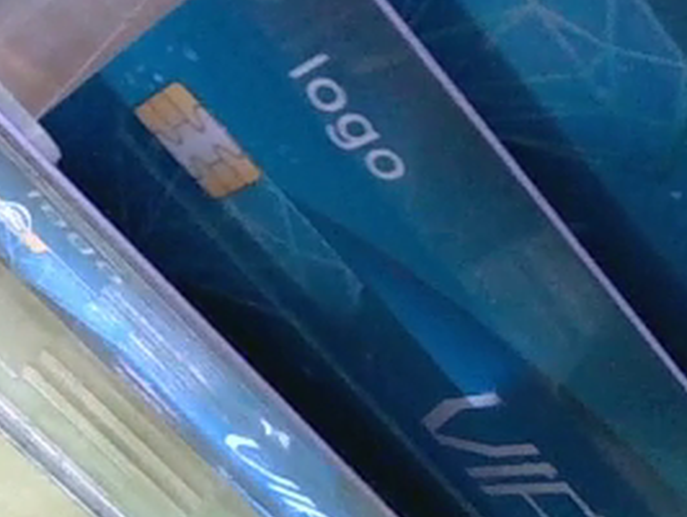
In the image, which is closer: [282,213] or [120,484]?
[282,213]

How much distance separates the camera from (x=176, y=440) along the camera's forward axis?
14.0cm

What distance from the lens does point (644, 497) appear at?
91 mm

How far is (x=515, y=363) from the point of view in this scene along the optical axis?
0.087 meters

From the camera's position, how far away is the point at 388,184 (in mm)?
79

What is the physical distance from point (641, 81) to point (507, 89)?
0.011 meters

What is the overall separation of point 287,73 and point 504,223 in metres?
0.020

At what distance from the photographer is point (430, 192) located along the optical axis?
7.7 centimetres

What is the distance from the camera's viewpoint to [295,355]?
0.342ft

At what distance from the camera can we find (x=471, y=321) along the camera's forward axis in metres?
0.086

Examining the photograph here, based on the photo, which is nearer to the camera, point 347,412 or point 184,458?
point 347,412

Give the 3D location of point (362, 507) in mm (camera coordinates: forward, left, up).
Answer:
(99, -2, -24)

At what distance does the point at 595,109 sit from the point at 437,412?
1.39 inches

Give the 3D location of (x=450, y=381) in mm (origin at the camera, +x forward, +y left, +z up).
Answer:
(94, -10, -11)

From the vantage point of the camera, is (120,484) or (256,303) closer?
(256,303)

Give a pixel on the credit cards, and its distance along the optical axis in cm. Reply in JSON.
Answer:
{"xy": [646, 89], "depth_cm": 7.4}

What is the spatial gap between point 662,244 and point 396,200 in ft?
0.074

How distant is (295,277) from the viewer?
0.094 metres
